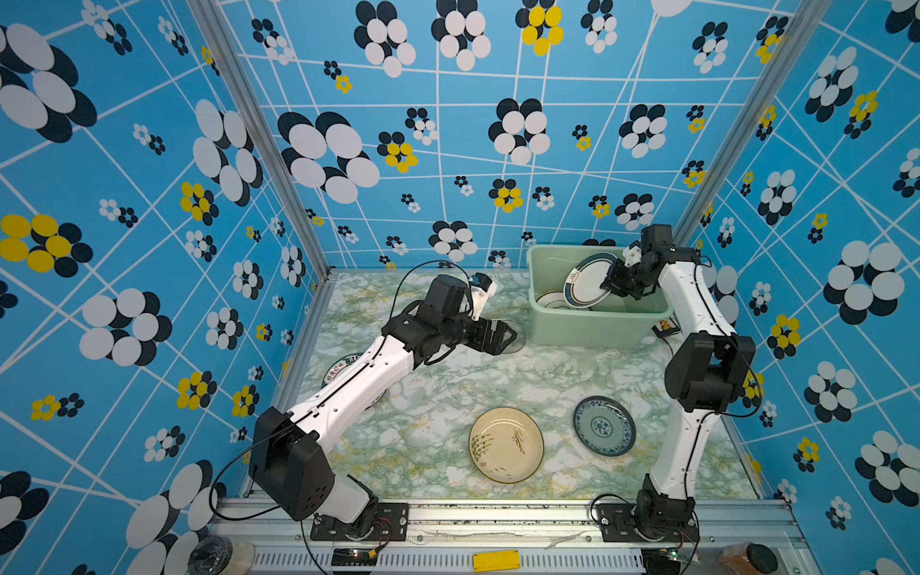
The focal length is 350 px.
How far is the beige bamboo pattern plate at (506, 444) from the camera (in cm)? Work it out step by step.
Edges: (472, 427), (540, 461)
Real span: about 17.6 cm
Apparent span = sqrt((540 - 472)^2 + (461 - 427)^2) = 76 px
Depth = focal length * real span / apparent span = 350 * 17.6 / 76 = 81.1 cm
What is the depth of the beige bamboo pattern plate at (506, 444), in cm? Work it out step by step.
Edges: (488, 479), (523, 409)
Real span: about 17.8 cm
Apparent span = sqrt((523 - 488)^2 + (479 - 409)^2) = 78 px
Depth = focal length * real span / apparent span = 350 * 17.8 / 78 = 79.9 cm
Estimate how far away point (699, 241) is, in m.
1.068
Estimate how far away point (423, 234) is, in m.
1.163
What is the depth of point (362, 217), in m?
1.103
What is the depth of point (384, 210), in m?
1.099
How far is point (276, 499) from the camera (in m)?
0.440
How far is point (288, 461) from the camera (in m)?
0.411
